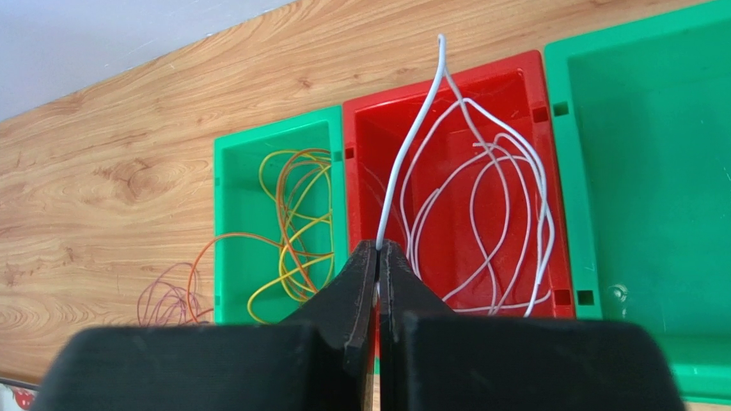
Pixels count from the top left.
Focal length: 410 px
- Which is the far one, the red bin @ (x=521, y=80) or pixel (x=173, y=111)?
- Pixel (x=173, y=111).
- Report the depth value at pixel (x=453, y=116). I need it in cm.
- Approx. 27.6 centimetres.
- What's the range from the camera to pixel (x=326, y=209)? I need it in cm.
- Approx. 35.5 centimetres.
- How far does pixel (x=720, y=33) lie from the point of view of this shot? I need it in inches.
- Approx. 7.0 inches.
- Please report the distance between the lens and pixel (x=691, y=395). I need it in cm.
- Approx. 19.4 centimetres.
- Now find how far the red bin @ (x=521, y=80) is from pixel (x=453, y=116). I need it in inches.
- Approx. 2.6 inches.
